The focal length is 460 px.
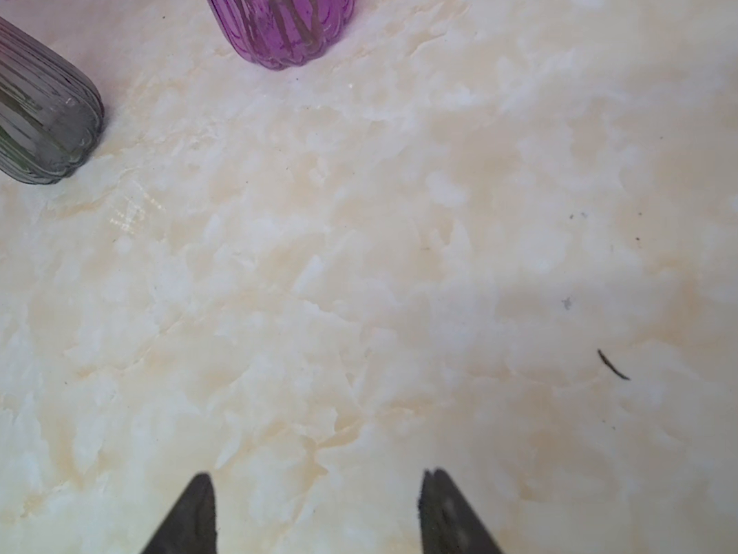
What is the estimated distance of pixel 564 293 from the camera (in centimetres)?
22.0

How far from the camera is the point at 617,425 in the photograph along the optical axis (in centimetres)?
19.8

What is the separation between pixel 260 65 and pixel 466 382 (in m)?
0.250

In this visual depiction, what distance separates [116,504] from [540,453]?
0.217 metres

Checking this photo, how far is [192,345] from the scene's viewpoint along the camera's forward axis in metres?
0.268

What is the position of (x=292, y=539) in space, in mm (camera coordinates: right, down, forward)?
(-36, 110, 217)

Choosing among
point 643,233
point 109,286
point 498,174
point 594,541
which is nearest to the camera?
point 594,541

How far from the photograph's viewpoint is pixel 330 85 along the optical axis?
0.308 m

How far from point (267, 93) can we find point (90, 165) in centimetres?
17.0

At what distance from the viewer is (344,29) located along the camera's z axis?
12.70 inches

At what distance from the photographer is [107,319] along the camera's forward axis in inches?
11.66

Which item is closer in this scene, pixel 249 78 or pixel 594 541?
pixel 594 541

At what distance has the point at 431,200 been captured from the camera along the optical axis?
0.255 meters

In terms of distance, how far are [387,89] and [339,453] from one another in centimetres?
20.3

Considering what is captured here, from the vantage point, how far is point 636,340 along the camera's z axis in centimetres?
20.6

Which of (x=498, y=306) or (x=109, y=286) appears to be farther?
(x=109, y=286)

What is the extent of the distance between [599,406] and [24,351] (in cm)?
35.3

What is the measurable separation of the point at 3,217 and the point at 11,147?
8.3cm

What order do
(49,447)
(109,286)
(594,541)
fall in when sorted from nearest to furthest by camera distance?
(594,541) < (49,447) < (109,286)

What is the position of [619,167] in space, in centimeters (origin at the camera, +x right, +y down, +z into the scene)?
(11.7, -5.0, 23.2)

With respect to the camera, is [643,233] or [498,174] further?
[498,174]

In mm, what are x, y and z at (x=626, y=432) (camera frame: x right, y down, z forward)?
(97, 54, 196)

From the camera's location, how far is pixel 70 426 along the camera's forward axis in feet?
0.900
